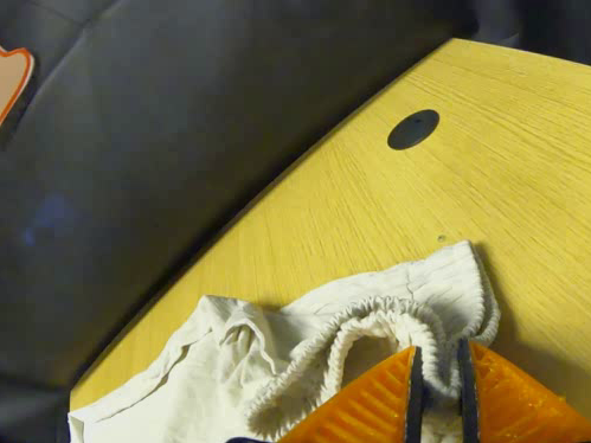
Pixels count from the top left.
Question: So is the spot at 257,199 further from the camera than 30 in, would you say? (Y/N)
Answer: N.

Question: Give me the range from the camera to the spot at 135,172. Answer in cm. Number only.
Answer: 44.4

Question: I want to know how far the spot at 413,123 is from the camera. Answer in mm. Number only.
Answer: 345

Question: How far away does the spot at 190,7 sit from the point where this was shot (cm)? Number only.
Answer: 35.0

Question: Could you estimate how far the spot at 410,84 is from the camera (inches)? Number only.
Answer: 15.9

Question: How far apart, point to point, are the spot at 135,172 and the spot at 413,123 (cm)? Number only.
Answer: 33.6

